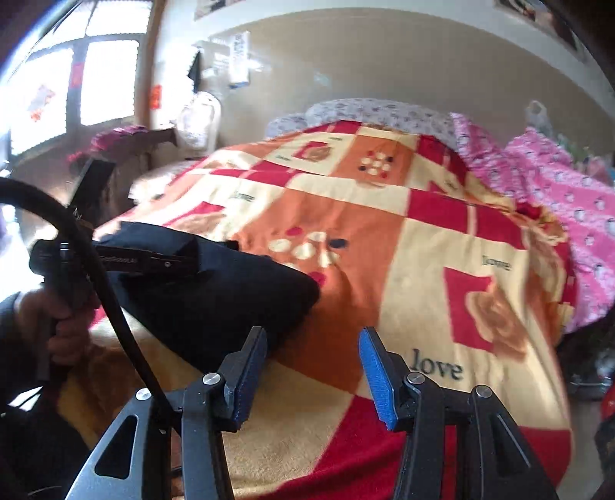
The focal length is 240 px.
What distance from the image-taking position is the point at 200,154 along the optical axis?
1490mm

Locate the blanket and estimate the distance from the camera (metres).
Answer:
[423, 239], 0.365 metres

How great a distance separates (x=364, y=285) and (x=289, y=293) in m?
0.101

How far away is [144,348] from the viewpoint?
174 millimetres

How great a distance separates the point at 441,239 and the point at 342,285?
0.732ft

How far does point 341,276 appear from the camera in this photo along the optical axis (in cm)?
28.2

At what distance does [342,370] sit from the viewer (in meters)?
0.182

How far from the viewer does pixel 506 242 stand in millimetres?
325

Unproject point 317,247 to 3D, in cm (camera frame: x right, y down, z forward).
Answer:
(1.2, -3.7, 34.0)

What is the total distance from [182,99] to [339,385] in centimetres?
244.5

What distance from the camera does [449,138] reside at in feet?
2.641

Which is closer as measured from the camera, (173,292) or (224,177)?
(173,292)

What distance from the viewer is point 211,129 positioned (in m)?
1.363

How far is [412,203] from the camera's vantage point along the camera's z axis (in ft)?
1.348

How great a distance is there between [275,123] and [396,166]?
2.428ft

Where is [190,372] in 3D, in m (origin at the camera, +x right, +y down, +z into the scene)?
(-0.096, 0.081, 0.162)

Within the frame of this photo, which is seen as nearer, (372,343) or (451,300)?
(372,343)

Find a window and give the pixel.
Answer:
[88,77]

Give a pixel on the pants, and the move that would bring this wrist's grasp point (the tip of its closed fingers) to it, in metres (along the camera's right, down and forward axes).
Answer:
[215,292], offset (-0.086, -0.018, 0.075)
